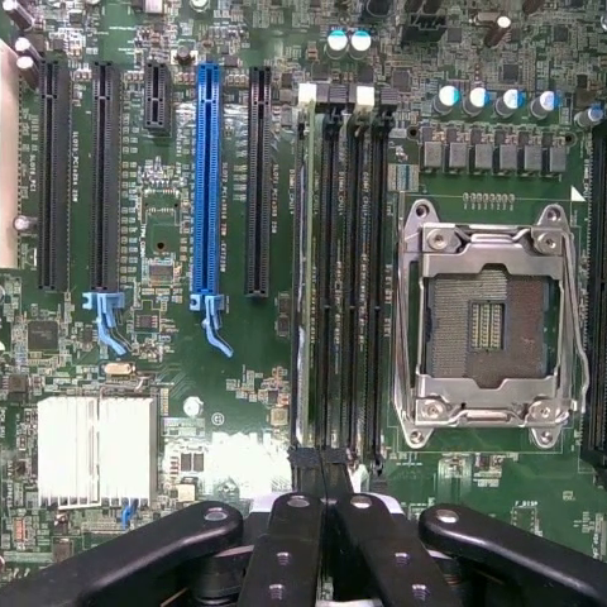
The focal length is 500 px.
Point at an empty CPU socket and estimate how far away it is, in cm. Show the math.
Pixel: (490, 323)
Edges: (490, 224), (490, 426)
Span in the image = 426 - 224 = 202 px
Real span ≈ 8.4 cm
Depth = focal length × real span / span in the image = 500 × 8.4 / 202 = 20.8 cm
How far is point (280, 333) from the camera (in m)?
0.21
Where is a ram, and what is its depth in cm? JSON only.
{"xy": [304, 266], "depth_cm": 20.4}
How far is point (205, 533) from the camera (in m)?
0.09
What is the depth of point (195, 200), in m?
0.20
